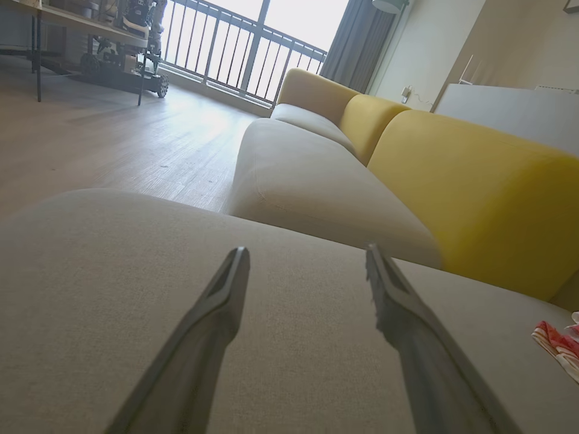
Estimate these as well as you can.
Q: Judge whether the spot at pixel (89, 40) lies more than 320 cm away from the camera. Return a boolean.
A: false
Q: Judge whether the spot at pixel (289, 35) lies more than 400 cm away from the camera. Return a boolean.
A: false
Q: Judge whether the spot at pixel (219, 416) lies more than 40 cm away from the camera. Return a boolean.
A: false
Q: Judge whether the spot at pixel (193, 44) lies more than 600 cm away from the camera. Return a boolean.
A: false
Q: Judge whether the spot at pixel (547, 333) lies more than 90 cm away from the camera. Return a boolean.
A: false
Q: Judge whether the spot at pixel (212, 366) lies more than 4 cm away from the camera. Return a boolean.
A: true
